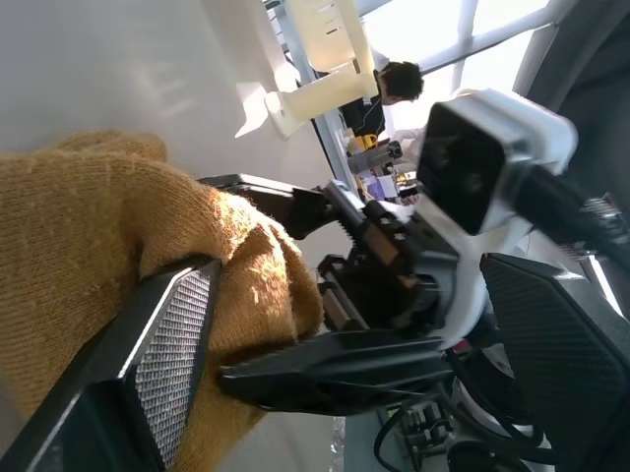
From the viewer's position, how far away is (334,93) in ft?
1.35

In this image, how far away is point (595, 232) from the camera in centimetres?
10.5

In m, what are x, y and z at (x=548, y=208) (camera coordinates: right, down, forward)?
(0.069, -0.009, 0.114)

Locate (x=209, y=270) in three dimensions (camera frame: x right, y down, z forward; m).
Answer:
(-0.026, 0.008, 0.095)

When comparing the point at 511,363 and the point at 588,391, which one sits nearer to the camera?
the point at 588,391

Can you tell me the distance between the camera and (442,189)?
13.8 cm

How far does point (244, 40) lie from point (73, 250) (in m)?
0.33

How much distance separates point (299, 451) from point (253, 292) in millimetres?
116

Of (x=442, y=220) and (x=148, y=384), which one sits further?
(x=442, y=220)

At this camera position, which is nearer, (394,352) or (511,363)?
(511,363)

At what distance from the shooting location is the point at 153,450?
0.06m

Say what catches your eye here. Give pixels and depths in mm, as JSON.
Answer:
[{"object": "sock", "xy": [89, 226], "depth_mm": 80}]

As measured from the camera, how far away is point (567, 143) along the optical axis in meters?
0.12

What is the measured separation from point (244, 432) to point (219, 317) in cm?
3.5

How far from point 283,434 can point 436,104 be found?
0.15 meters

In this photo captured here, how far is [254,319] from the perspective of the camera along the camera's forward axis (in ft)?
0.34

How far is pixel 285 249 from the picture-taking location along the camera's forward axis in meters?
0.12

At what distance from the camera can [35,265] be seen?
75 mm
